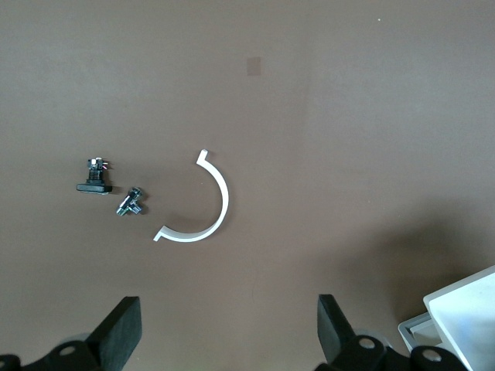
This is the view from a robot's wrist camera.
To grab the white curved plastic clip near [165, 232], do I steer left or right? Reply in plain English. From what I can see, left.
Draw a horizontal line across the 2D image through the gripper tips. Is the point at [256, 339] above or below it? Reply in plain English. In the 2D image, the point at [256, 339] is below the gripper tips.
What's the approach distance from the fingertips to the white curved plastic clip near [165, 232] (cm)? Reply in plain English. Estimated 40.3 centimeters.
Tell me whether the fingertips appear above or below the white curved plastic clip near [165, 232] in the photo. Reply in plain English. The fingertips appear below the white curved plastic clip near [165, 232] in the photo.
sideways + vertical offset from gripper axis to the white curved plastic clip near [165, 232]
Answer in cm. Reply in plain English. It's 15.0 centimeters to the left and 5.6 centimeters down.
